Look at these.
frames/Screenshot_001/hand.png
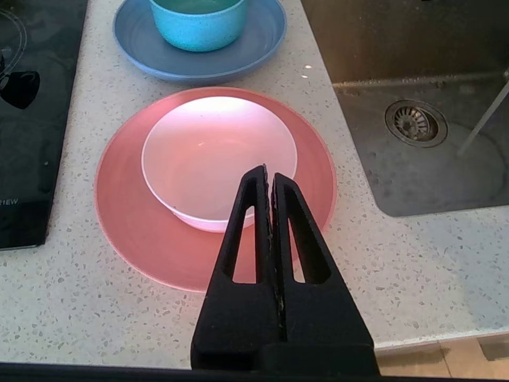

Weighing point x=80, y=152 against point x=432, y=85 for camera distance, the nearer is point x=80, y=152.
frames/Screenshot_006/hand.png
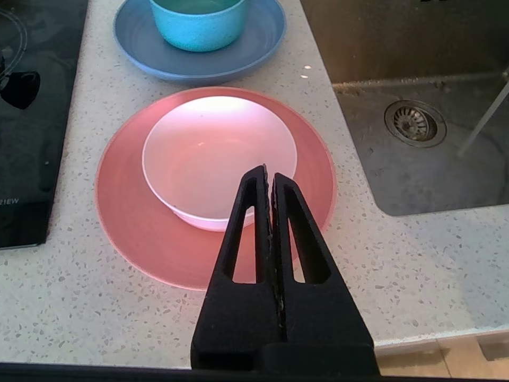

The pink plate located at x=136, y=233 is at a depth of ten inches.
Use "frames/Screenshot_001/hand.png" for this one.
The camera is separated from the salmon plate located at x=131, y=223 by ten inches.
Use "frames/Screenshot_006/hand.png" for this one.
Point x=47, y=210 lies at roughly ten inches from the camera.
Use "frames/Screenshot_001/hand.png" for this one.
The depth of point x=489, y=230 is twelve inches.
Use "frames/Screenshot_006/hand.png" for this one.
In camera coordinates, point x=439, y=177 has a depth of twenty-two inches.
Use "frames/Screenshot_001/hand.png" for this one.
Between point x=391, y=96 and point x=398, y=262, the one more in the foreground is point x=398, y=262.
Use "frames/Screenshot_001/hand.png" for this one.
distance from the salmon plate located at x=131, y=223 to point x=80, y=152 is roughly four inches
